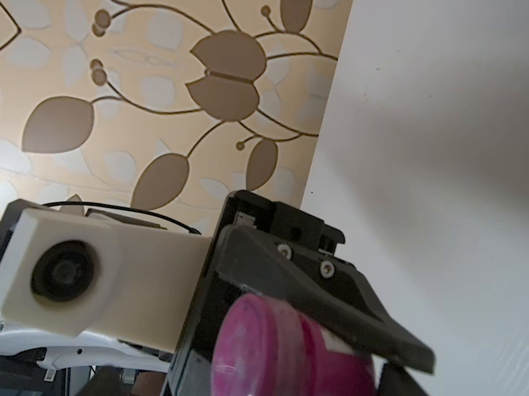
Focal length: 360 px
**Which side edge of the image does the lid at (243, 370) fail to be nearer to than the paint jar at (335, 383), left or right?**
right

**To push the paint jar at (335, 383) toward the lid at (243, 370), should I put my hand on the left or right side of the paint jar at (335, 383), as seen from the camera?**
right

